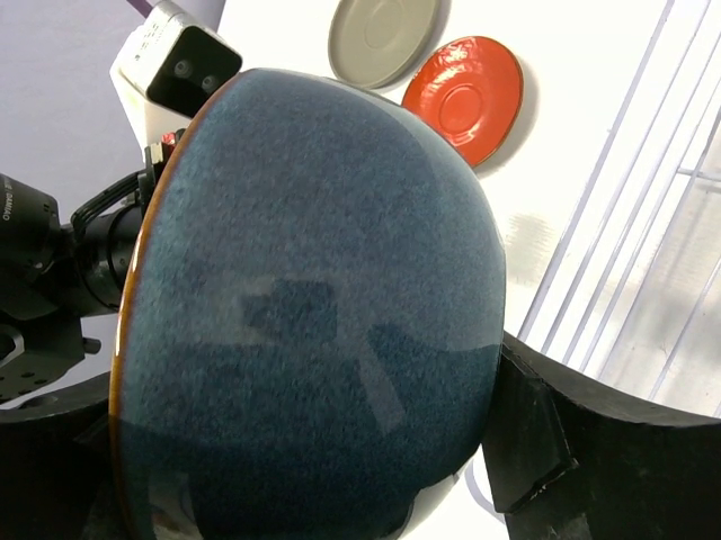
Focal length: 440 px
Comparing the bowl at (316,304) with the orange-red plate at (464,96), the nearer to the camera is the bowl.
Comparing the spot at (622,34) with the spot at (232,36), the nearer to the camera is the spot at (622,34).
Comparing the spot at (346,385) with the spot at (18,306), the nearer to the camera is the spot at (346,385).
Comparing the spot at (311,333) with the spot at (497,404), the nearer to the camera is the spot at (311,333).
